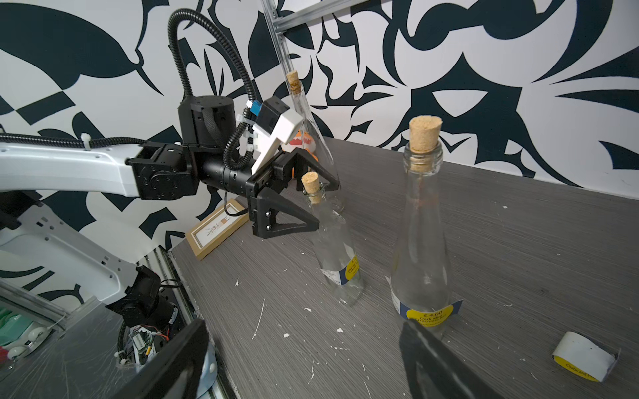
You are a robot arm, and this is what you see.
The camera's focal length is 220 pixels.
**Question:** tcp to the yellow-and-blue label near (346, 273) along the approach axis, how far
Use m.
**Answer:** 0.217 m

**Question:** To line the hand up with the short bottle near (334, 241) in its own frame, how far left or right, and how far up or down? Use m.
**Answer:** Right by 0.036 m and down by 0.109 m

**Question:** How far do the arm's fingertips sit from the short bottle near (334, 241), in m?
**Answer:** 0.237 m

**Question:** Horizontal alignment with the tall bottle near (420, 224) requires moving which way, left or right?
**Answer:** Right

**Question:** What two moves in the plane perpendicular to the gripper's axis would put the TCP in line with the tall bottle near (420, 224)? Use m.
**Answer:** Right by 0.104 m and down by 0.024 m

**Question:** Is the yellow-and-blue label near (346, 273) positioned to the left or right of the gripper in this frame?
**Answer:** Right

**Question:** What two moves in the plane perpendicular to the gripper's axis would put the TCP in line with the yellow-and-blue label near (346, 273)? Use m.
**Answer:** Right by 0.062 m and down by 0.175 m

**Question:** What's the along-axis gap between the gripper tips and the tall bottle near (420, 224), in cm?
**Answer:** 11.6 cm

